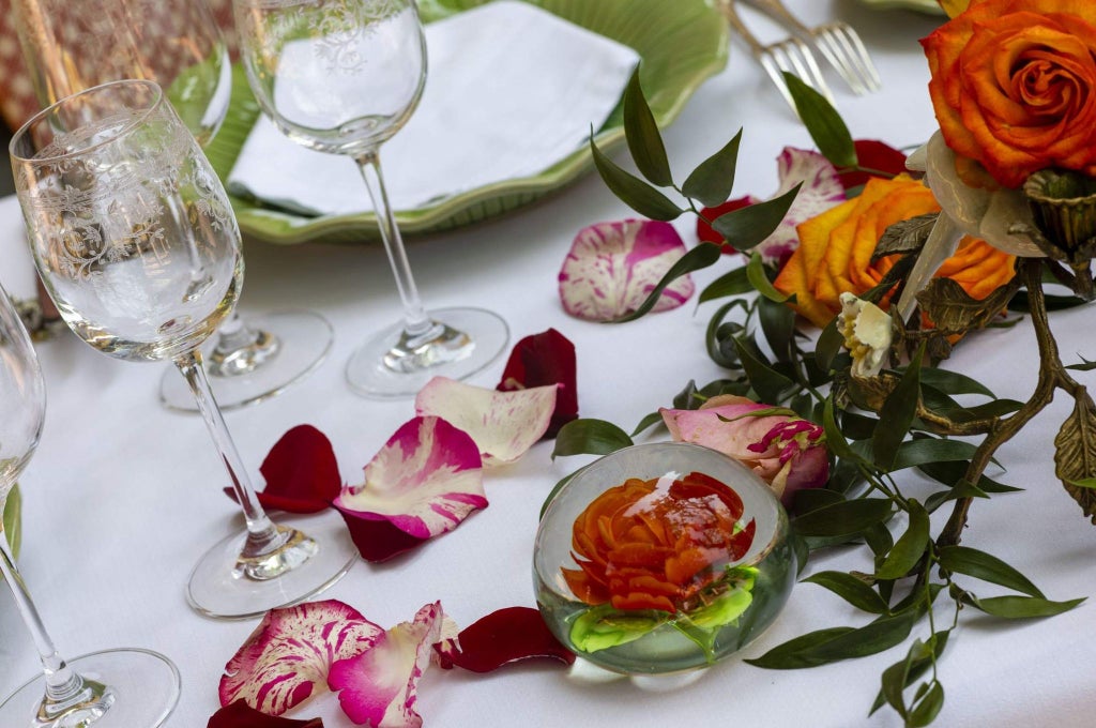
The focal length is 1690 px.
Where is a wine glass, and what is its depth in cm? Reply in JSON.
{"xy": [161, 300], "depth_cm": 55.9}
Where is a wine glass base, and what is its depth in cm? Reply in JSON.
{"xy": [270, 373], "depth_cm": 74.8}
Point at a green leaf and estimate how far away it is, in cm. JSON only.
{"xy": [838, 643], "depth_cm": 48.5}
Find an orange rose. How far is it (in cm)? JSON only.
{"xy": [856, 245], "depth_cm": 58.2}
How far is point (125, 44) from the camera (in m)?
0.758
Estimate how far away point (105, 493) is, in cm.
67.6
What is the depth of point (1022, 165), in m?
0.457
